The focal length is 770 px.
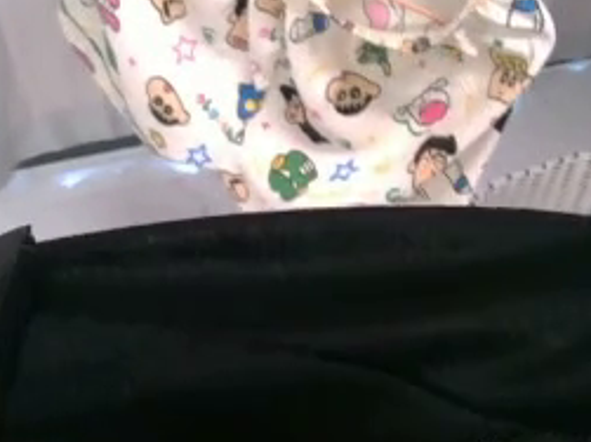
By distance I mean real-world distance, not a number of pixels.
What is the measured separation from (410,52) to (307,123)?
0.170 metres

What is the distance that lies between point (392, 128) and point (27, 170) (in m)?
1.189

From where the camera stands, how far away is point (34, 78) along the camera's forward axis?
5.156 feet

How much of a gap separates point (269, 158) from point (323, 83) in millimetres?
122

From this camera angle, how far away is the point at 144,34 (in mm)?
720

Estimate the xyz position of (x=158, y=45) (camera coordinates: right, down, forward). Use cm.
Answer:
(-12.7, -16.3, 72.6)

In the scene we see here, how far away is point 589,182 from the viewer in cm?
119.3

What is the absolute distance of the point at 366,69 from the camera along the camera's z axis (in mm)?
640

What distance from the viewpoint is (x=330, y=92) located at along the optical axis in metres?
0.662

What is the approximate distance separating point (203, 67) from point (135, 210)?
930 mm

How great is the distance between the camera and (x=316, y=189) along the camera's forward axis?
73.4 cm

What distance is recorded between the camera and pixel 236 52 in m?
0.708

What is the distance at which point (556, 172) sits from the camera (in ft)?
3.850

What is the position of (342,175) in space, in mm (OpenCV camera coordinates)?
(44, -41, 721)

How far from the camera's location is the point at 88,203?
1.633 meters

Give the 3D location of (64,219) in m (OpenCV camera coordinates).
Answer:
(-0.481, 0.000, 1.593)

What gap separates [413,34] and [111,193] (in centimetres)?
118.3
